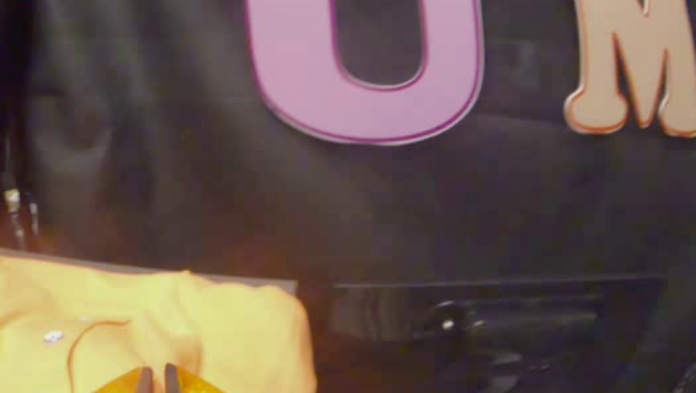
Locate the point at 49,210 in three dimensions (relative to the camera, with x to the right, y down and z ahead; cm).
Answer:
(-37.4, 2.1, 45.7)

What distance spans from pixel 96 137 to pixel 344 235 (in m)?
0.341

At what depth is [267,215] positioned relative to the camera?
0.539 metres

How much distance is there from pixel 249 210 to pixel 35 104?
315 millimetres

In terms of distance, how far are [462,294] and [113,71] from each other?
469 mm

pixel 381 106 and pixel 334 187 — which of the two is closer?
pixel 381 106

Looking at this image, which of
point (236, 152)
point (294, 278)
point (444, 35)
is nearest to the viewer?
point (444, 35)

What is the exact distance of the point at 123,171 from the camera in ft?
1.634

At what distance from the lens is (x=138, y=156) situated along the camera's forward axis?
19.84 inches

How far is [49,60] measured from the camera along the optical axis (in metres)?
0.403

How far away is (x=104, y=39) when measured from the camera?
1.410ft

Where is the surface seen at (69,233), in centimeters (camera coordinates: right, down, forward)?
(-35.4, 5.6, 47.5)

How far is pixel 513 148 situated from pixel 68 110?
0.537m

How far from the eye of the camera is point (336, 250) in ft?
1.803

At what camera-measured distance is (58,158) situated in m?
0.445

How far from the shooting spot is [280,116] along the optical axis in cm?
49.4

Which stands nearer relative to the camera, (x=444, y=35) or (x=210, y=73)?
(x=444, y=35)
